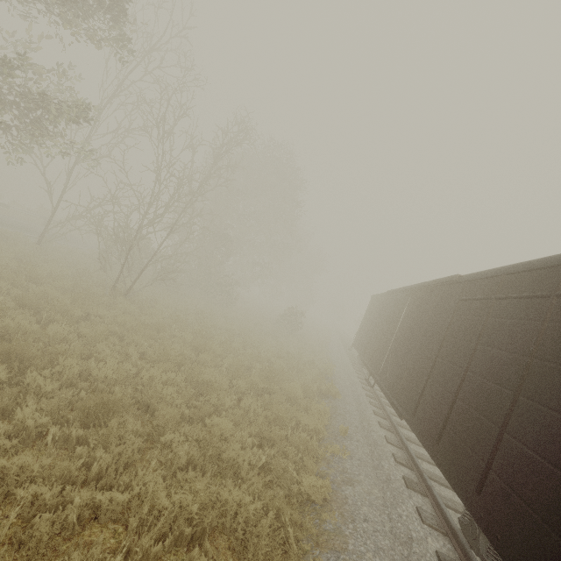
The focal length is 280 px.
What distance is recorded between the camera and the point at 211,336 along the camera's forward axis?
12734 millimetres

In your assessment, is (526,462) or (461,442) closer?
(526,462)

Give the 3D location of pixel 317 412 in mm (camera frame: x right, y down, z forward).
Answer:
(1099, 3891, 8273)

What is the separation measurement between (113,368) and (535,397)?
745 centimetres

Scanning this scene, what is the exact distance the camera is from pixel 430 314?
25.1 ft

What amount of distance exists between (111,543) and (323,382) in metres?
9.50

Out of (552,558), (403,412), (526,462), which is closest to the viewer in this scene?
(552,558)

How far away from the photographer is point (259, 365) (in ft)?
36.4

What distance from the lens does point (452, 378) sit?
5.32m

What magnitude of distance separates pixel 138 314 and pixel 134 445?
331 inches

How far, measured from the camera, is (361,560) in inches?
152

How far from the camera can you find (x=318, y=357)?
1714cm

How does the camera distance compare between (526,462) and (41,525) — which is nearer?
(41,525)

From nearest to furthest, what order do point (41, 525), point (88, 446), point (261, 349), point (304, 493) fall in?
point (41, 525)
point (88, 446)
point (304, 493)
point (261, 349)

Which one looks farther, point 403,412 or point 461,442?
point 403,412

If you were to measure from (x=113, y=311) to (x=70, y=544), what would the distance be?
8305 mm

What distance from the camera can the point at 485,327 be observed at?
4957 millimetres

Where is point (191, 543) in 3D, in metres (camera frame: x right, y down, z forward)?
(-1.18, 3.50, 3.73)

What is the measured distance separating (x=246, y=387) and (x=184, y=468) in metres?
3.86

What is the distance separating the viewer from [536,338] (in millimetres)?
3670

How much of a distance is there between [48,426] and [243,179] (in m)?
27.1

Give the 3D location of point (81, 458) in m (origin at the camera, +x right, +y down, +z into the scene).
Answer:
(-2.94, 2.63, 4.13)
